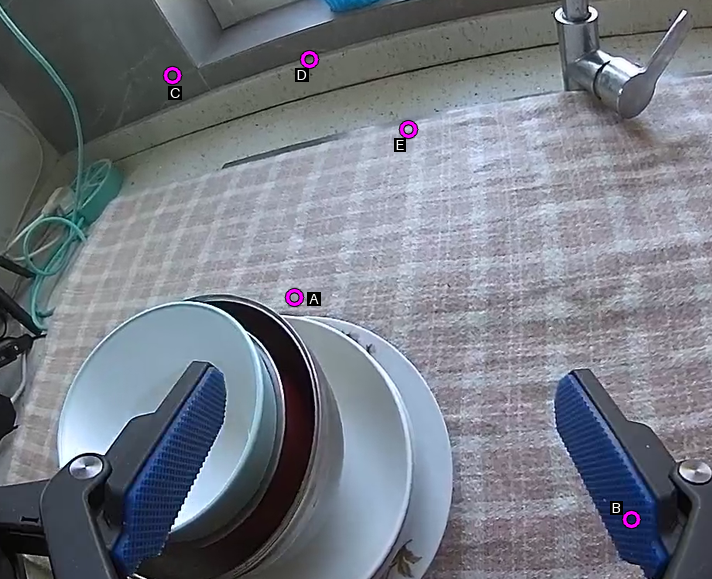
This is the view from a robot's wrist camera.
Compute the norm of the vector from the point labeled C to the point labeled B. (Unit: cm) Around 66.2 centimeters, point to point.
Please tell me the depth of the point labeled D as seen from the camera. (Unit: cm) Roughly 52.3 centimeters.
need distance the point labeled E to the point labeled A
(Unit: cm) 18.6 centimeters or so.
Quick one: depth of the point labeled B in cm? 7.0 centimeters or so.
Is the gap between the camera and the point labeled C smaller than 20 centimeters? no
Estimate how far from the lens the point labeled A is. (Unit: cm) I'd estimate 34.8 centimeters.
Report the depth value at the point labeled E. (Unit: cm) Looks like 41.1 centimeters.
